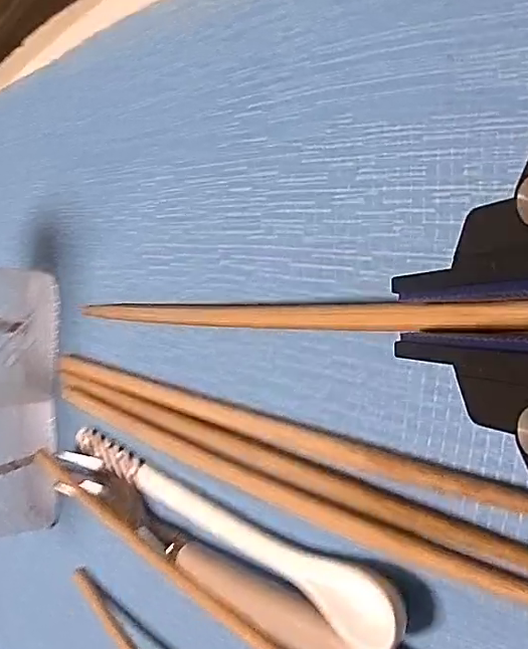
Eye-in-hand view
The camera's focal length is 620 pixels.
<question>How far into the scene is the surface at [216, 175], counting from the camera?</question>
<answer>It's roughly 20.9 cm from the lens.</answer>
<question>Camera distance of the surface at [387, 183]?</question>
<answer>Looks like 15.7 cm.</answer>
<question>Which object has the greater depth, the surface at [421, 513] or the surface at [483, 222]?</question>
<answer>The surface at [421, 513] is more distant.</answer>
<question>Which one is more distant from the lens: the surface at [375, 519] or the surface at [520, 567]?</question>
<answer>It would be the surface at [375, 519].</answer>
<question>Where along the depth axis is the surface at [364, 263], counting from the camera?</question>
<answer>Somewhere near 16.4 cm.</answer>
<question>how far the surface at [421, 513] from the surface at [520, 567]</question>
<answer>It comes to 2.9 cm.</answer>
